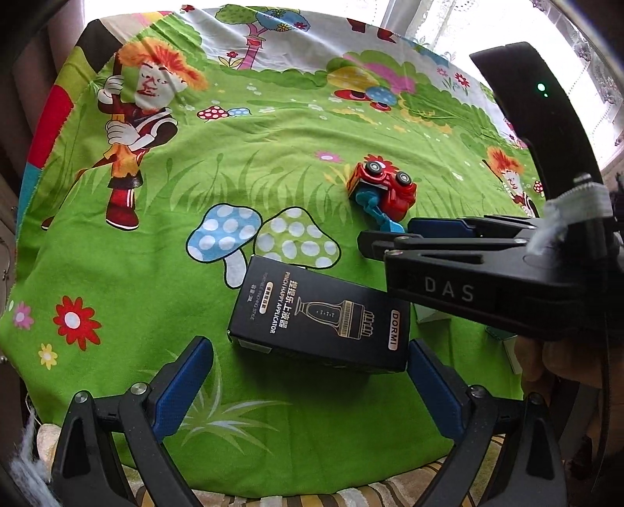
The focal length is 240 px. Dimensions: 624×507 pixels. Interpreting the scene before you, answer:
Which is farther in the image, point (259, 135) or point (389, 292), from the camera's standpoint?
point (259, 135)

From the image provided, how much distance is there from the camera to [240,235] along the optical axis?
0.152 m

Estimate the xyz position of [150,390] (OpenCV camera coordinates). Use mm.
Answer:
(-58, 44, 66)

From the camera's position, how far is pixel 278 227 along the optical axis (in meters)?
0.161

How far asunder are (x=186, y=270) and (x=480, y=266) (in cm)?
14.5

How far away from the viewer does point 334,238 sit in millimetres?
169

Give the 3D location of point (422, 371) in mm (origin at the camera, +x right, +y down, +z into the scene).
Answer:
(50, 45, 90)

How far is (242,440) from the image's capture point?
0.325ft

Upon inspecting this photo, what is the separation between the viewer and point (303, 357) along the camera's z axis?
106 millimetres

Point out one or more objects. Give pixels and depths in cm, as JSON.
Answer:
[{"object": "black printed box", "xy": [320, 318], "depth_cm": 10.2}]

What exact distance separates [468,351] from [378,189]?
145 millimetres

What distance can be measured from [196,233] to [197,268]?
1.06 inches

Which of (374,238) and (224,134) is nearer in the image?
(374,238)

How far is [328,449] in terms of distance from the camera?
10.6 cm

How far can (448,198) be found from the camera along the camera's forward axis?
0.227 metres

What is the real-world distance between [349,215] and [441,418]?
15.2 centimetres

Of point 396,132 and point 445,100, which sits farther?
point 445,100

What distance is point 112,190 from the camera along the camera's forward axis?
12.6 cm
